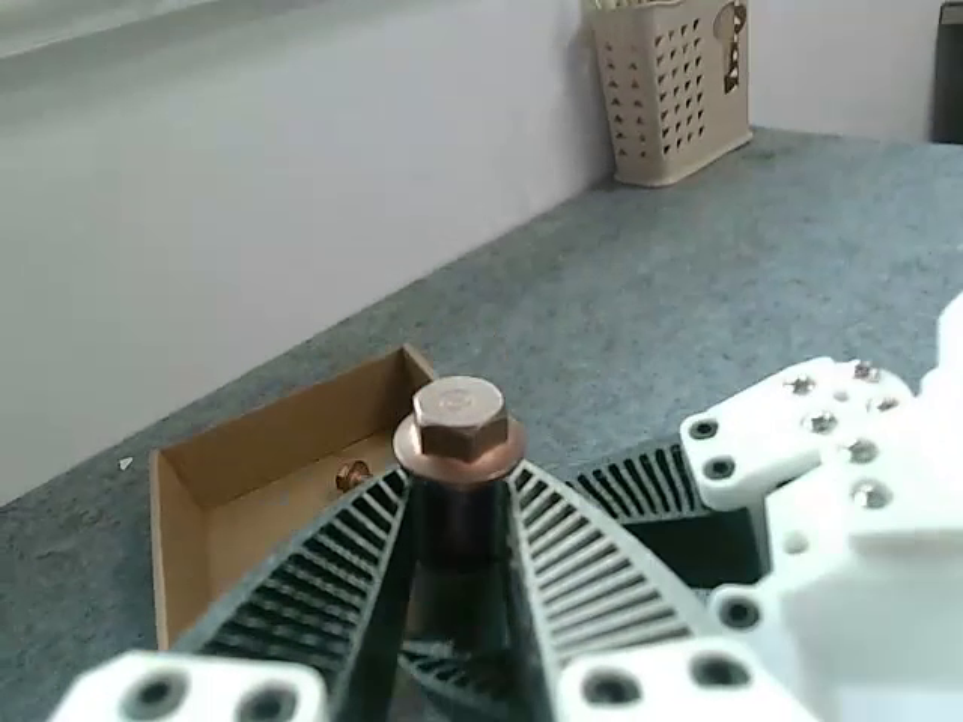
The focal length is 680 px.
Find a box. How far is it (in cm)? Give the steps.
Location: (243, 485)
Opposite edges: (154, 555), (408, 347)
Size in pixels = sqrt((408 - 154)^2 + (555 - 347)^2) = 328 px
Real size ≈ 16.9 cm
Distance from the camera = focal length * real size / size in pixels = 680 * 16.9 / 328 = 35.0 cm
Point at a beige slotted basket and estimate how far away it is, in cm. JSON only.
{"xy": [673, 56], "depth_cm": 54.9}
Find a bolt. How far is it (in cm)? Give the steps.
Location: (459, 409)
Opposite edges: (414, 419), (507, 419)
Size in pixels = 507 - 414 = 93 px
Real size ≈ 1.5 cm
Distance from the camera = focal length * real size / size in pixels = 680 * 1.5 / 93 = 11.0 cm
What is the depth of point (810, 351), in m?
0.389
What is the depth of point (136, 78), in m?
0.400
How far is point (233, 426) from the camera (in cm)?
37.0
